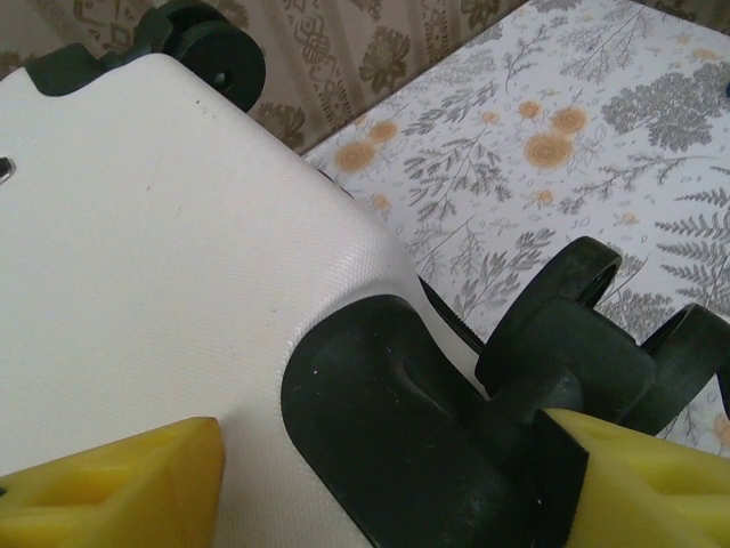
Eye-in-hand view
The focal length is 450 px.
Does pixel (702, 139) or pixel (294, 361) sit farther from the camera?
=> pixel (702, 139)
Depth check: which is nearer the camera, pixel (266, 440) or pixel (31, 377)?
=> pixel (266, 440)
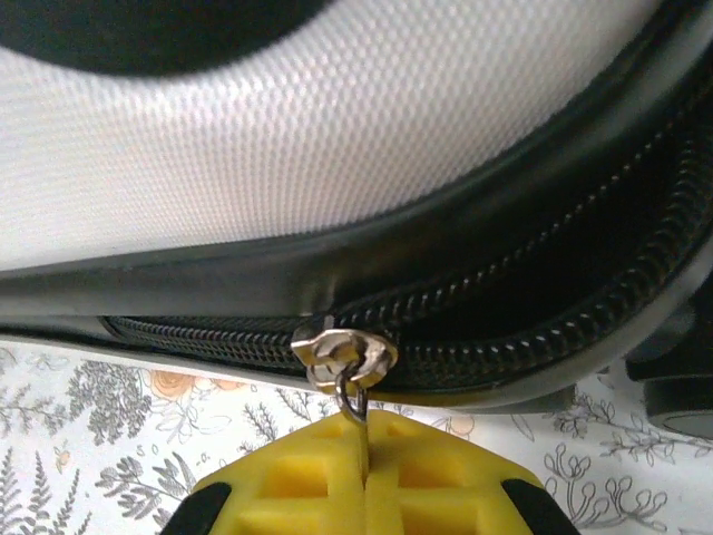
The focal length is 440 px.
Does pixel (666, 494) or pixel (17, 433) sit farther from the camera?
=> pixel (17, 433)
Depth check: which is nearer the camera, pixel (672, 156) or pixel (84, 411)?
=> pixel (672, 156)
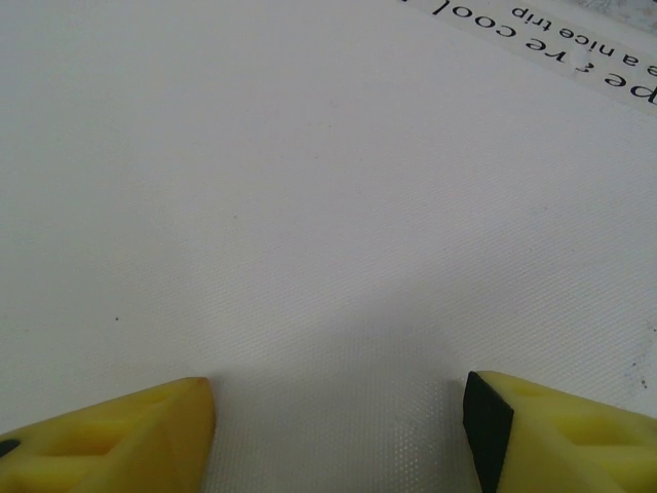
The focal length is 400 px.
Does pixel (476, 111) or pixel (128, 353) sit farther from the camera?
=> pixel (476, 111)
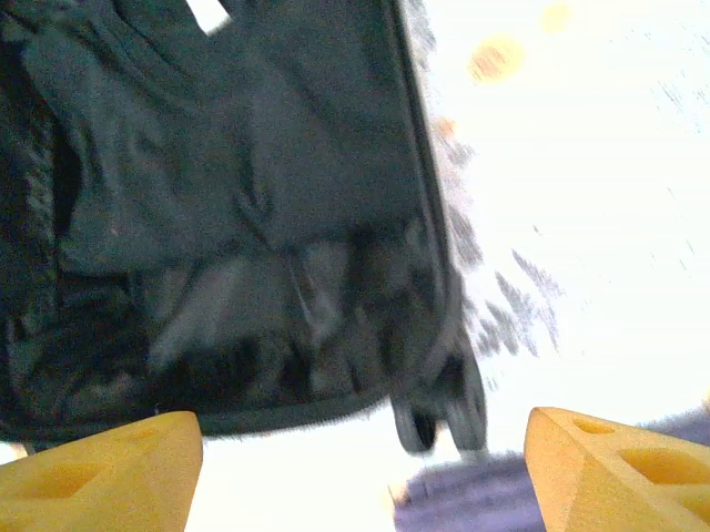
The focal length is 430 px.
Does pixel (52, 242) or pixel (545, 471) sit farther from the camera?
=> pixel (52, 242)
